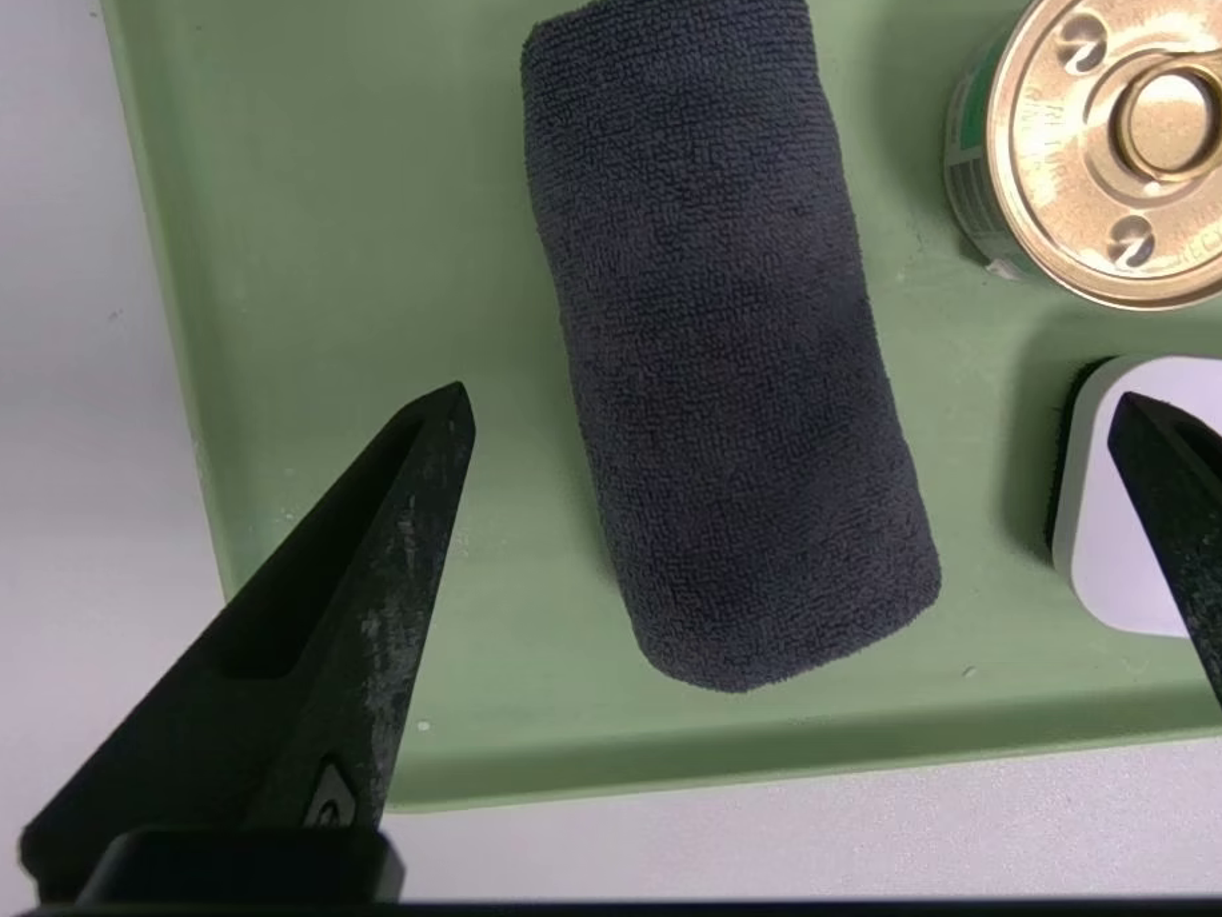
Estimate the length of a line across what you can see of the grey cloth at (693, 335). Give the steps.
Physical size ≈ 5.6 cm
Edge pixels: (570, 365), (866, 294)
Size in the image = √((866 - 570)² + (365 - 294)²) = 304 px
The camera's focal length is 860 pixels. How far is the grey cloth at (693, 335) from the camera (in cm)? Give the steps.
Depth = focal length × physical size / size in the image = 860 × 5.6 / 304 = 15.8 cm
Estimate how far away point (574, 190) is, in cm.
14.8
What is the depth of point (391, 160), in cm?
18.3
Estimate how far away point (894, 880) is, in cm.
22.5
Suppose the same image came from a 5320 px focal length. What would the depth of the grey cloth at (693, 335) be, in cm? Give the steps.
Depth = focal length × physical size / size in the image = 5320 × 5.6 / 304 = 98.0 cm
